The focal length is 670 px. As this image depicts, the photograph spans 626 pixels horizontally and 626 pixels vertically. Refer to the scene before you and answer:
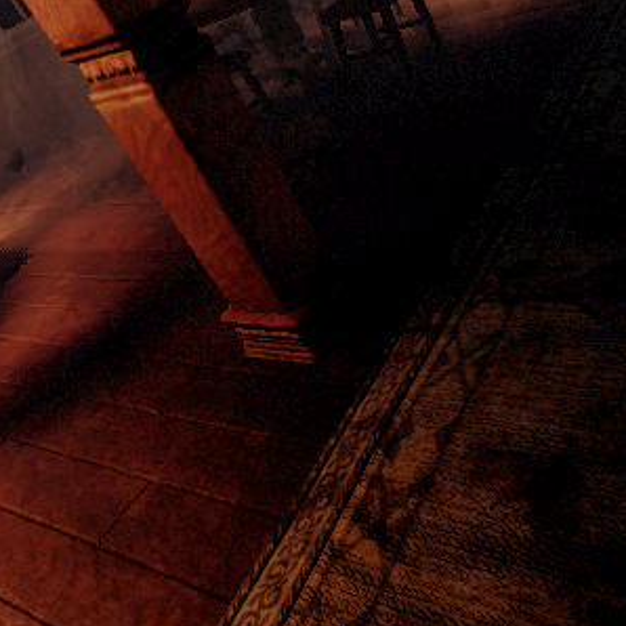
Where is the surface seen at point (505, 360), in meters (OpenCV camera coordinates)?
(0.59, 0.14, 1.97)

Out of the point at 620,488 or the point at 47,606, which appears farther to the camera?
the point at 47,606

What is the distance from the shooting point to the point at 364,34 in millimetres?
5362

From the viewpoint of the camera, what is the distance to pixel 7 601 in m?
2.22

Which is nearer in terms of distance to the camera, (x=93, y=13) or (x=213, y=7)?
(x=93, y=13)

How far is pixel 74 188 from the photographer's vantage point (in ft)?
17.6

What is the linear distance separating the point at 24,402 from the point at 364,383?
1699 mm

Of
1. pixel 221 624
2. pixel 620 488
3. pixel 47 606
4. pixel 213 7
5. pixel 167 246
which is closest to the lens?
pixel 620 488

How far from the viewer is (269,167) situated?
7.37 feet

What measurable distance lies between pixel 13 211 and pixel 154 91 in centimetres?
407

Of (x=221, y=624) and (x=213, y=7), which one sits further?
(x=213, y=7)

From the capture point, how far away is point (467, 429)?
1839 millimetres

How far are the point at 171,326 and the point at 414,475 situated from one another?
1606 millimetres

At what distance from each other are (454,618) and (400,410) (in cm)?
66

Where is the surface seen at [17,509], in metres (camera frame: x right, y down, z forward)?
(-1.02, 0.69, 2.56)

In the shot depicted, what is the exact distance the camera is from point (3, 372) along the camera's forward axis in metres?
3.42

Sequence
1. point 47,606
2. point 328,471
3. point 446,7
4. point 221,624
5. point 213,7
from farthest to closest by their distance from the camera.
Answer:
point 446,7, point 213,7, point 47,606, point 328,471, point 221,624

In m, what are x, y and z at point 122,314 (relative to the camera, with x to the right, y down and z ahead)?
(-0.88, 0.00, 3.38)

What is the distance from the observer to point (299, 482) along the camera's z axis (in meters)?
2.04

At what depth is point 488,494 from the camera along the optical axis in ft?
5.43

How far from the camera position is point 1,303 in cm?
416

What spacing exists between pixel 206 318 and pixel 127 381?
41 cm

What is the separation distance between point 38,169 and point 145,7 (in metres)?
4.81
